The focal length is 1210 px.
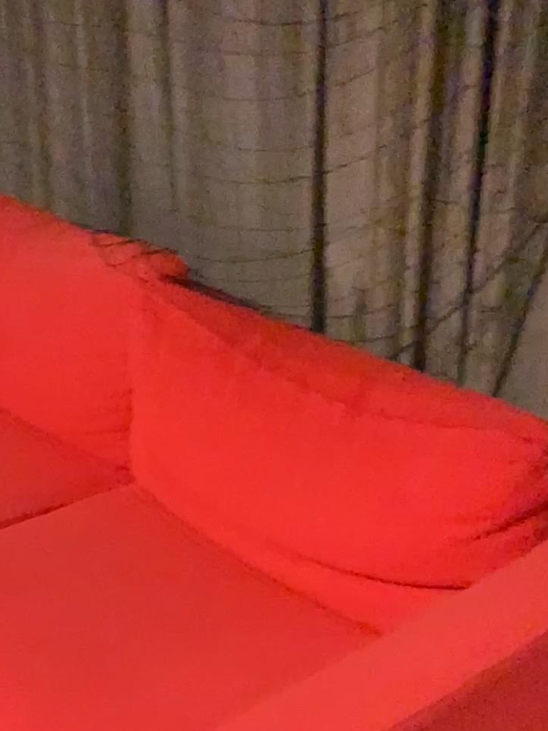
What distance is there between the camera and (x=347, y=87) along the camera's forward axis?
2154 mm

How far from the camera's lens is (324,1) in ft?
7.14

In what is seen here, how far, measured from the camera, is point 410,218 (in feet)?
6.87

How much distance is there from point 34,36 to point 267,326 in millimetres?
1282

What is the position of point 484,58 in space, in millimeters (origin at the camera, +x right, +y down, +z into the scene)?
(328, -479, 1934)

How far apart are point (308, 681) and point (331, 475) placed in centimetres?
53

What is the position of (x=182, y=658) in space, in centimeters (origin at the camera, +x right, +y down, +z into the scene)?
(-13, 41, 168)

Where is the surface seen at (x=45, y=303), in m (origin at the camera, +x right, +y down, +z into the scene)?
(-0.45, -0.12, 2.37)

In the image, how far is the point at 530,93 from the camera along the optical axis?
190cm

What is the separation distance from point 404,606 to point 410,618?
0.20 meters

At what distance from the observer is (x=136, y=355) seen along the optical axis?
6.88ft

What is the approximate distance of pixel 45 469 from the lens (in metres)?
2.26

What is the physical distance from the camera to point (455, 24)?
1952 millimetres

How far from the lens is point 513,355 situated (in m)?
2.03

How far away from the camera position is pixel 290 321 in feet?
8.15
